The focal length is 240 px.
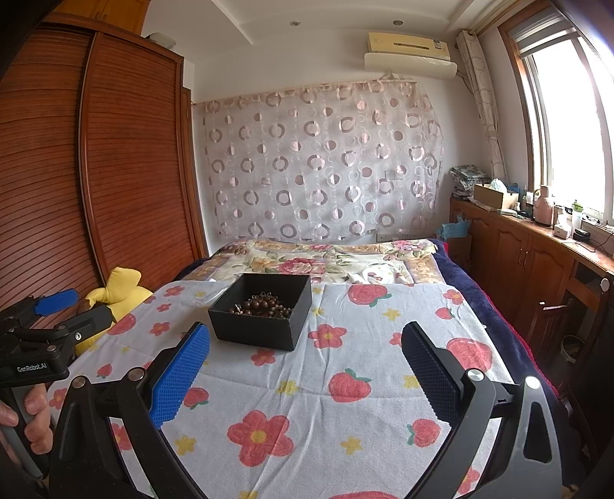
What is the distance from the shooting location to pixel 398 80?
157.4 centimetres

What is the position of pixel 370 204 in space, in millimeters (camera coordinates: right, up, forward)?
(590, 500, 2062)

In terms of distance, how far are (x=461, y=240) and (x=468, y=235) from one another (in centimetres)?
10.4

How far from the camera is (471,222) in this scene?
155.3cm

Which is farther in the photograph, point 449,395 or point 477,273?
point 477,273

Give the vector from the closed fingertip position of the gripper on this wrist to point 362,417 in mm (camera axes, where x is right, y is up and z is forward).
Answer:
(57, -127, 71)

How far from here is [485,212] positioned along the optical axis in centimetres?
134.1

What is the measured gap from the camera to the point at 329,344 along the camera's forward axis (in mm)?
315

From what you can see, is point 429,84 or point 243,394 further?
point 429,84

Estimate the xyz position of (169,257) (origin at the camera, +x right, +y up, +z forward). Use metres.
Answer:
(-0.752, 0.009, 1.149)

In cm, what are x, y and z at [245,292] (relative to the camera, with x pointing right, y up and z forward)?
(-11.1, -6.2, 42.3)

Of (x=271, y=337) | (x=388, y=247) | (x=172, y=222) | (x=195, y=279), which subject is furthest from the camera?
(x=388, y=247)

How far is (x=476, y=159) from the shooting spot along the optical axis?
170.9cm

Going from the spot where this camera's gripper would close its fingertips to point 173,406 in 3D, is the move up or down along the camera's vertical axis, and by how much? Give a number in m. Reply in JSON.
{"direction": "down", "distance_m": 0.019}

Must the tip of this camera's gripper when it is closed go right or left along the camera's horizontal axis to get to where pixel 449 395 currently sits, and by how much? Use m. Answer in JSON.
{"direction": "right", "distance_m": 0.047}

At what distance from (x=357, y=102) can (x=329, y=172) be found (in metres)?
0.72

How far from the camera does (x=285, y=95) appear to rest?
1.80m

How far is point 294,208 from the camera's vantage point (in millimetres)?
2175

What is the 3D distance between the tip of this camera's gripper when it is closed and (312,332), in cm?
22.7

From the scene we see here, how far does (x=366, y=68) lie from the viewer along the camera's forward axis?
5.119 ft

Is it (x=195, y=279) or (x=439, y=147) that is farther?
(x=439, y=147)

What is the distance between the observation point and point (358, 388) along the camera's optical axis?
0.779ft

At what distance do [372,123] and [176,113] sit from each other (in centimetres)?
157.6

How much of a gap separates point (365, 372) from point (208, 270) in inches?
43.28

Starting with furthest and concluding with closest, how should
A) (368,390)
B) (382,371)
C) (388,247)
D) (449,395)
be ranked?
(388,247), (382,371), (368,390), (449,395)

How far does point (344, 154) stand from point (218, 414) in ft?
6.86

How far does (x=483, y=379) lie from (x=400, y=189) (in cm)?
216.2
